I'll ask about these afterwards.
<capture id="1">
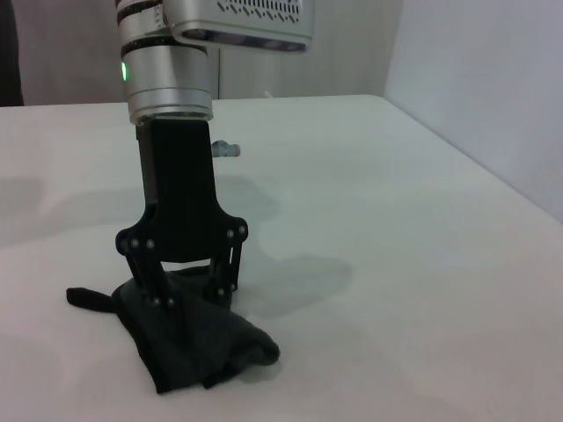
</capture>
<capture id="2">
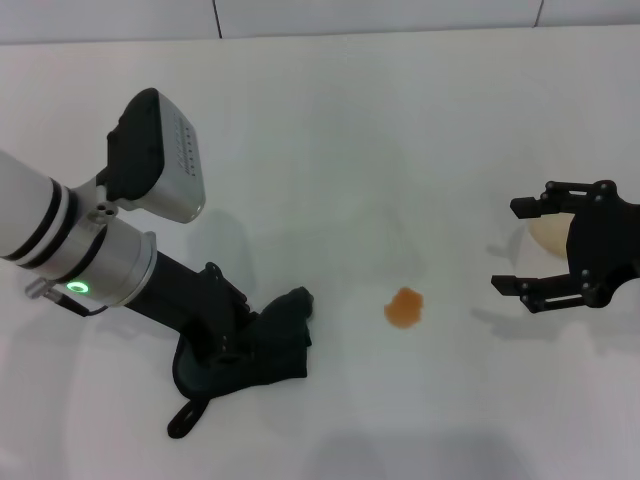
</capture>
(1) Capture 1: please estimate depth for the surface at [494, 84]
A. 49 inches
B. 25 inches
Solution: B. 25 inches
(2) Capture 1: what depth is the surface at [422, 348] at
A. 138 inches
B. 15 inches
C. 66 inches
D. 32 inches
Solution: B. 15 inches
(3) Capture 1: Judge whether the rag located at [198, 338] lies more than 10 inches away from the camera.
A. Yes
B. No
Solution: A. Yes
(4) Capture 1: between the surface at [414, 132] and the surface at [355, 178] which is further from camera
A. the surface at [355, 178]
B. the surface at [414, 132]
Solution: B. the surface at [414, 132]
